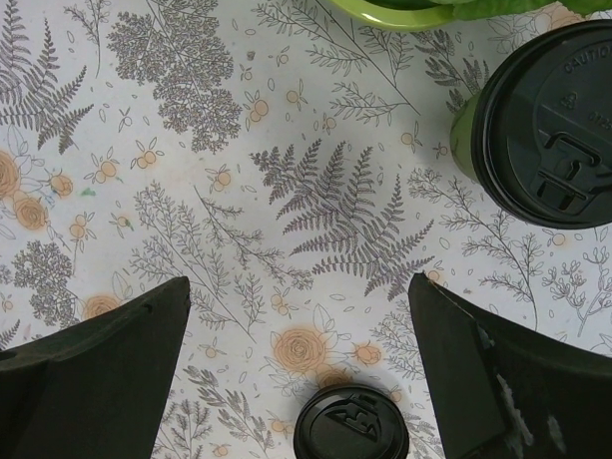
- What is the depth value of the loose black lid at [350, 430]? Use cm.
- Approx. 32.2 centimetres.
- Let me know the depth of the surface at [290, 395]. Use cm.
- Approx. 33.6 centimetres.
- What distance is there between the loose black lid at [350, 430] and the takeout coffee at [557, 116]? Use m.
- Approx. 0.275 metres.
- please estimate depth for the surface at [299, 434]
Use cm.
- Approx. 31.6 centimetres.
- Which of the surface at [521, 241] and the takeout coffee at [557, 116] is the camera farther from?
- The surface at [521, 241].
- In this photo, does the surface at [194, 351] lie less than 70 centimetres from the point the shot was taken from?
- Yes.
